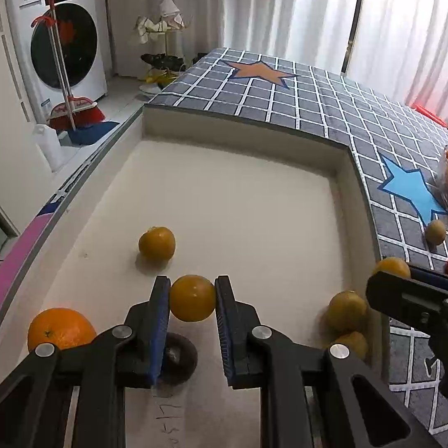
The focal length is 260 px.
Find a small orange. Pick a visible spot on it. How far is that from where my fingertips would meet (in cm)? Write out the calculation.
Where the fingertips would meet: pixel (192, 284), depth ≈ 13.1 cm
Small orange: pixel (193, 301), depth ≈ 10.8 cm
Ahead = object depth - fingertip depth = 10.8 - 13.1 = -2.3 cm
Right of the fingertips ≈ 0.0 cm
Down from the fingertips ≈ 0.2 cm
Distance = sqrt(ahead^2 + right^2 + down^2) = sqrt((-2.3)^2 + 0.0^2 + 0.2^2) = 2.3 cm
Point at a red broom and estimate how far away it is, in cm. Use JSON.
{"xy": [74, 109], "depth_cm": 101.7}
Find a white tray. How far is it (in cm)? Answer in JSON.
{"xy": [231, 192], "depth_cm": 20.4}
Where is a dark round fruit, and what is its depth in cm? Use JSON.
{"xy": [178, 356], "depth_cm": 10.6}
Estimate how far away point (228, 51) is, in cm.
48.9
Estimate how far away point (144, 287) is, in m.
0.151
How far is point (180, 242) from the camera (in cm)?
17.3
